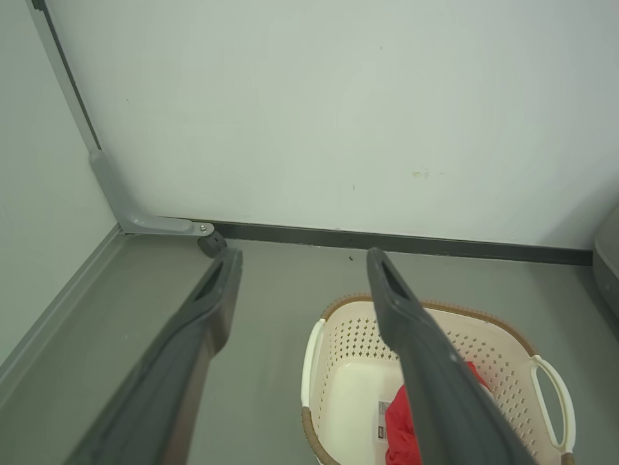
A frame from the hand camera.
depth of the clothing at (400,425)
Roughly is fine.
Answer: Roughly 0.42m.
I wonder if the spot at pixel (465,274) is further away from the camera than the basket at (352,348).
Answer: Yes.
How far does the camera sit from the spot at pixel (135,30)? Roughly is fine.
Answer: Roughly 0.50m.
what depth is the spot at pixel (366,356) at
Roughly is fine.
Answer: Roughly 0.52m.
